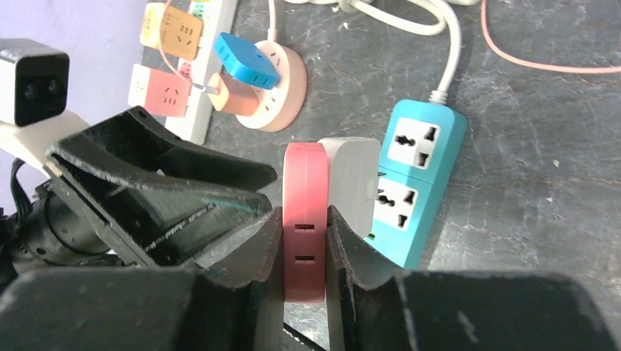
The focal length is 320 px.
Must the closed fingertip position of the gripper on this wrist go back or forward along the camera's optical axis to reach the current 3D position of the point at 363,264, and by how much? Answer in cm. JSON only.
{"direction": "back", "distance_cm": 6.9}

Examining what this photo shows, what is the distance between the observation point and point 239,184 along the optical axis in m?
0.25

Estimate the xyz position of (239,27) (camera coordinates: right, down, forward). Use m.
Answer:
(-0.096, -0.206, 0.435)

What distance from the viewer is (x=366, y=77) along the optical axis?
301mm

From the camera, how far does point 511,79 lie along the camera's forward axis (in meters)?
0.22

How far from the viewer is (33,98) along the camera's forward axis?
181 millimetres

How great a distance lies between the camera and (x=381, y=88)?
0.29 m

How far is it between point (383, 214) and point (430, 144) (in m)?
0.07

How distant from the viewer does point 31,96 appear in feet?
0.59

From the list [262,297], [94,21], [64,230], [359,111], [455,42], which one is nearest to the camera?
[262,297]

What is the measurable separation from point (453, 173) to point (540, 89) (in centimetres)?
8.0

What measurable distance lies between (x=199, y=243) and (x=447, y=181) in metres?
0.19

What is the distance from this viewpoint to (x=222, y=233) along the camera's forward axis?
20.4 centimetres

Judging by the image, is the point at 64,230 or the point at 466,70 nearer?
the point at 64,230

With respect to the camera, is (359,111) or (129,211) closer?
(129,211)

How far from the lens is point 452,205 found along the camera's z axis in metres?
0.25

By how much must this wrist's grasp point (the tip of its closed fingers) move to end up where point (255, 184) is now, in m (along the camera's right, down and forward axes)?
(-0.040, -0.010, 0.099)

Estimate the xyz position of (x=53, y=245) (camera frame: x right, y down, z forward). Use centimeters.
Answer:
(-17.0, 4.6, 20.9)

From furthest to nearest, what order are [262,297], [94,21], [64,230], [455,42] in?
[94,21], [455,42], [64,230], [262,297]

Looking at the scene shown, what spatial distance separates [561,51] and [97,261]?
35.4 centimetres

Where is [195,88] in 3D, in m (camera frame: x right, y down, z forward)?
(-0.161, -0.125, 0.448)

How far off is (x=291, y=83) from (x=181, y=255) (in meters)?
0.20

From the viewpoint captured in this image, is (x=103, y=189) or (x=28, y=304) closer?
(x=28, y=304)

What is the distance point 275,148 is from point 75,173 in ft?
0.75

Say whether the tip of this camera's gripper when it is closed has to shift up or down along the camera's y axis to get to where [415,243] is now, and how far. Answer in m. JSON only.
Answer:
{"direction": "down", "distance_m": 0.035}

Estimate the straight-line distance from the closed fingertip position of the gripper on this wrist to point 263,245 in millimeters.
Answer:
55

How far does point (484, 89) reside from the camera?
0.23 meters
